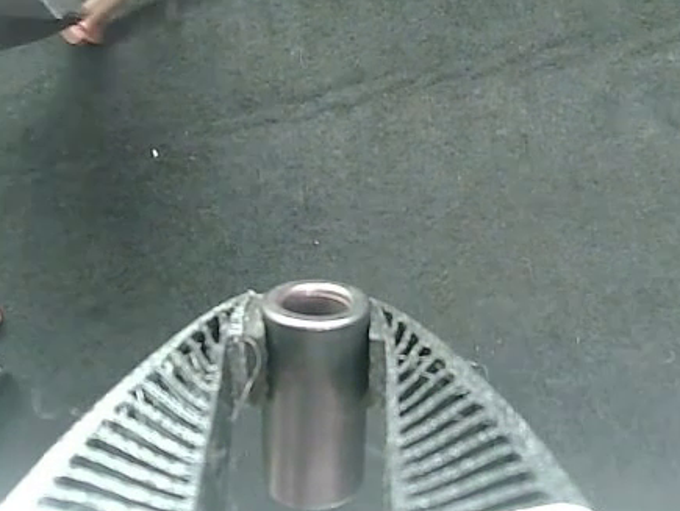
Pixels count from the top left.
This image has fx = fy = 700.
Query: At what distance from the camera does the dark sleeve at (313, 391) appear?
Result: It's roughly 12.6 centimeters from the lens.
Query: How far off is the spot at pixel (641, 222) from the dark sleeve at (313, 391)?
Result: approx 16.0 centimeters
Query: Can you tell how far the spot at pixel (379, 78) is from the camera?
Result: Around 26.8 centimeters.
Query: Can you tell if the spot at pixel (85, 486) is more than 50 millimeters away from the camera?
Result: yes
